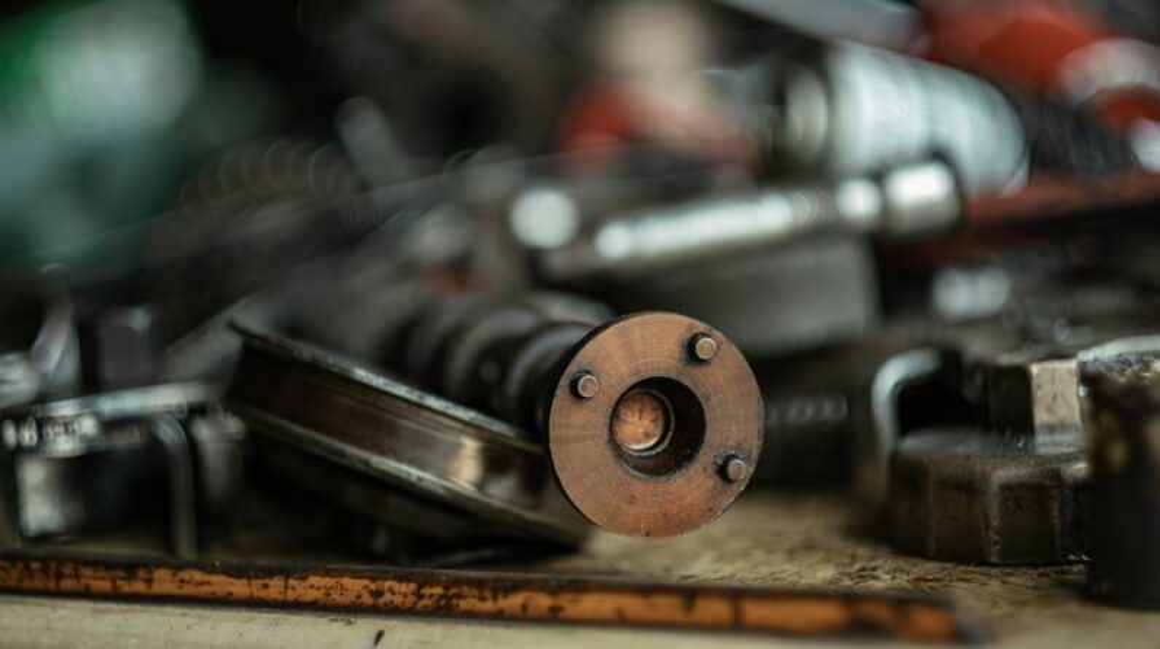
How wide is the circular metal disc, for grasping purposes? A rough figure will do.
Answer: roughly 0.04 m
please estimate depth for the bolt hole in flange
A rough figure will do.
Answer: roughly 0.33 m
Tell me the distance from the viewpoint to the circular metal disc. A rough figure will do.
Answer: roughly 0.32 m
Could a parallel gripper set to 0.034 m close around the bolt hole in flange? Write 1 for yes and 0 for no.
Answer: 1
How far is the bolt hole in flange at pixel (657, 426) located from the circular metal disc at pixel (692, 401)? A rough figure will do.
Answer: roughly 0.01 m
